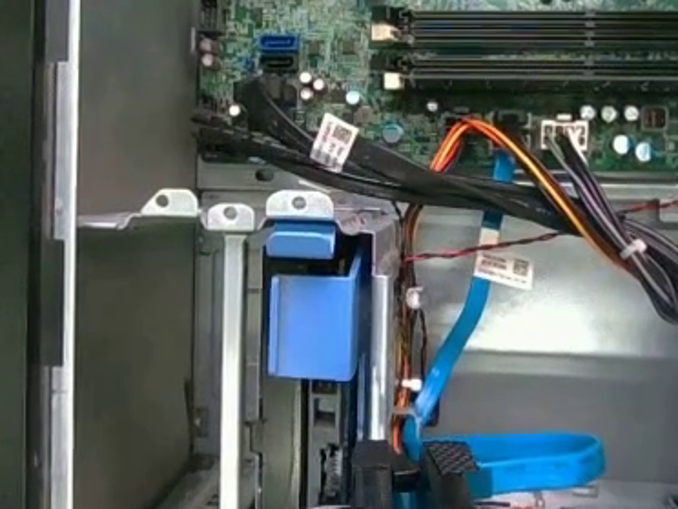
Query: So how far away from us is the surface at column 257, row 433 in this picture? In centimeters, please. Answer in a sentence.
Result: Relative to the camera, the surface at column 257, row 433 sits at a depth of 19.7 cm.
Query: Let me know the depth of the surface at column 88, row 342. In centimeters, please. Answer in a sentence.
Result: Looking through the camera, the surface at column 88, row 342 is about 23.9 cm away.
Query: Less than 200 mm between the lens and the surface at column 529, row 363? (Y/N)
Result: N
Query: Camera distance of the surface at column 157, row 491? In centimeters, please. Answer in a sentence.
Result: The surface at column 157, row 491 appears at a camera distance of 30.1 cm.
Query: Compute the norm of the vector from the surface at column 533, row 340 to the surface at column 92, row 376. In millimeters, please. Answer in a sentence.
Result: Measured in 3D, the distance from the surface at column 533, row 340 to the surface at column 92, row 376 is 194 mm.
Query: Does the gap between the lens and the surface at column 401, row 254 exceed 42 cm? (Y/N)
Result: N
